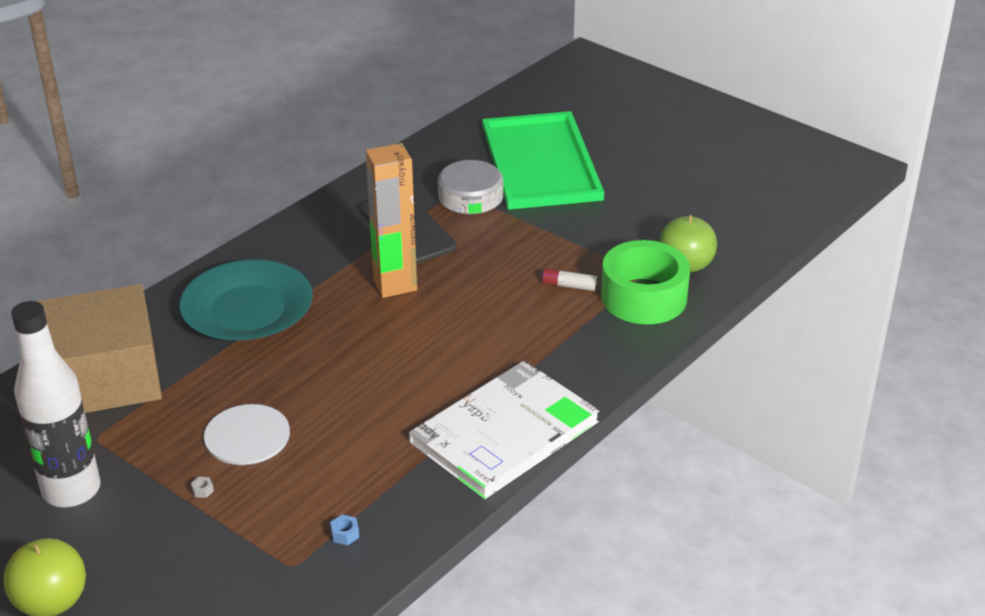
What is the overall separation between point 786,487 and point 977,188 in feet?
3.451

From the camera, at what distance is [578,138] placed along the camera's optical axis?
205.1 centimetres

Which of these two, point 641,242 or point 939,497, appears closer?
point 641,242

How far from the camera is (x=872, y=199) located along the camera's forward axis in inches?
77.61

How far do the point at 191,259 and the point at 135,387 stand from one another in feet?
4.498

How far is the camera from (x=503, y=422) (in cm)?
158.8

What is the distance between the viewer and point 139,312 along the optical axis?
5.377 feet

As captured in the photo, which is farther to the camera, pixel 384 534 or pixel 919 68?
pixel 919 68

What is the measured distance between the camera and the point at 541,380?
164.1cm

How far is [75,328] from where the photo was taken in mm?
1617

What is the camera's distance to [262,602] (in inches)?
55.64

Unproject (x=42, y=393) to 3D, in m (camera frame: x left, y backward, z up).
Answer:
(0.432, -1.425, -0.082)

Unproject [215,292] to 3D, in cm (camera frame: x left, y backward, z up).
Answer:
(33.3, -178.5, 1.9)

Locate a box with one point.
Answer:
[106, 346]

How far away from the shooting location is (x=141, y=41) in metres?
3.692

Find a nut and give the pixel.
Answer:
[345, 524]

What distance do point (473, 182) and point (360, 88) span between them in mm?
1650

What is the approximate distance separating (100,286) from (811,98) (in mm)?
1485

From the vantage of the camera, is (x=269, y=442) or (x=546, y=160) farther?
(x=546, y=160)
